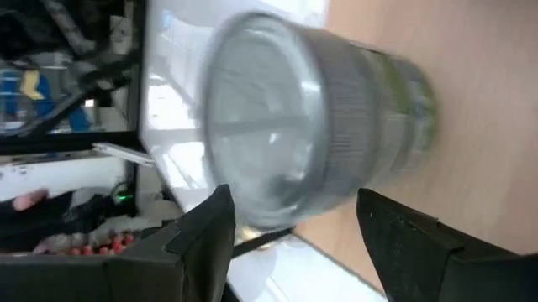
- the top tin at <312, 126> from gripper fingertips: 34 millimeters
